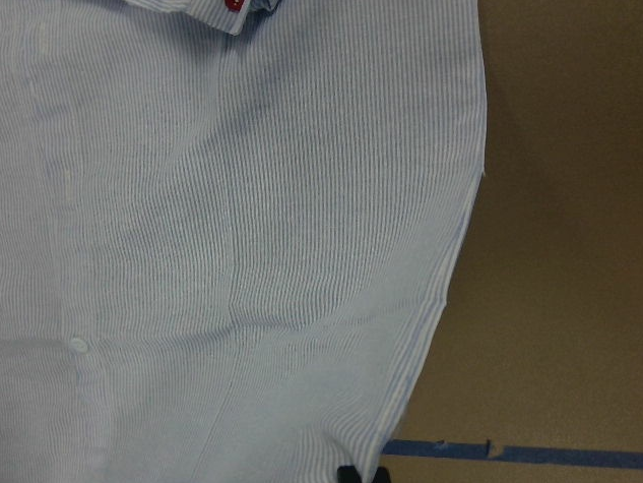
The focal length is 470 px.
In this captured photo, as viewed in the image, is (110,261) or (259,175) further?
(110,261)

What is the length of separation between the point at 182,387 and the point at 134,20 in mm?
228

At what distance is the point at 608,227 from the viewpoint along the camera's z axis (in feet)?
0.808

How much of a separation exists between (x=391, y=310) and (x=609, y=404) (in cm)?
14.3

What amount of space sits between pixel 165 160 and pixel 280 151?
0.239 feet

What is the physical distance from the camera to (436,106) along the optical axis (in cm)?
25.4

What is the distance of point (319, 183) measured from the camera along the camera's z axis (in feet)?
0.886

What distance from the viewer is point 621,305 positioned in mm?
250

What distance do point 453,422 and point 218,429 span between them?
0.454 feet

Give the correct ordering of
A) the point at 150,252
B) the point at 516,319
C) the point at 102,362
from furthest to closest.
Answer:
1. the point at 102,362
2. the point at 150,252
3. the point at 516,319

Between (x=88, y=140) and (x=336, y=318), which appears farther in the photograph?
(x=88, y=140)

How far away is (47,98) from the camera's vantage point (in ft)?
0.982

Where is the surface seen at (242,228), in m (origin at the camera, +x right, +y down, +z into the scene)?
(-0.047, -0.008, 0.281)

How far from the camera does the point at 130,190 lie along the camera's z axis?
293mm

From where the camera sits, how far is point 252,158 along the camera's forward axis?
0.900 ft

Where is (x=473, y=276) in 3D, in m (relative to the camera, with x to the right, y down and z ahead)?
(0.086, 0.019, 0.264)

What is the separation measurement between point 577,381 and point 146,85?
30.3 centimetres

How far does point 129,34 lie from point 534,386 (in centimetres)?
31.5

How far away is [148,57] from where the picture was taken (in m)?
0.283

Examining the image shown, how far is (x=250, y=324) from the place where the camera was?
286 mm

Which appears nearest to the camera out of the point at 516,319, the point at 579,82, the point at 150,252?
the point at 579,82

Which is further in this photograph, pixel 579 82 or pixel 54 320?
pixel 54 320

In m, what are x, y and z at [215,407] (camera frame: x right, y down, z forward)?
(-0.064, 0.101, 0.286)
